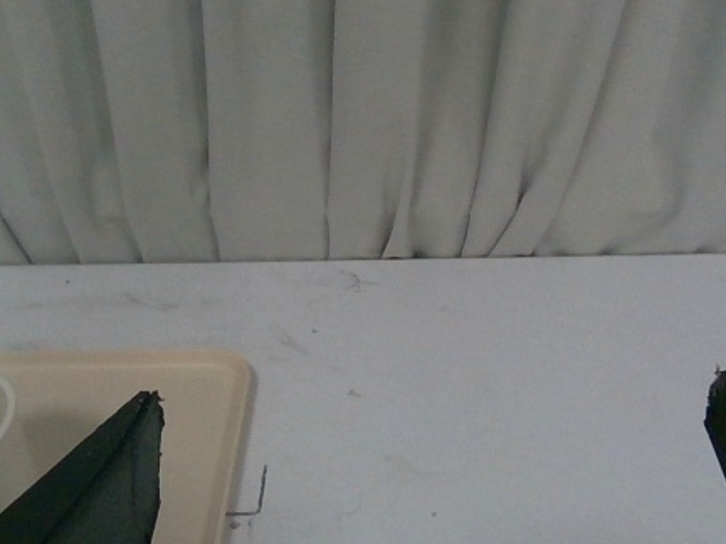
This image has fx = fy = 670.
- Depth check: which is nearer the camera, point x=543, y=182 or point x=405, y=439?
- Point x=405, y=439
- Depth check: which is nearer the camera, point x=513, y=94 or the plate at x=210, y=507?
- The plate at x=210, y=507
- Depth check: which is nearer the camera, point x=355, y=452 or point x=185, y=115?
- Point x=355, y=452
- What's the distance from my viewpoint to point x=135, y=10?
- 45cm
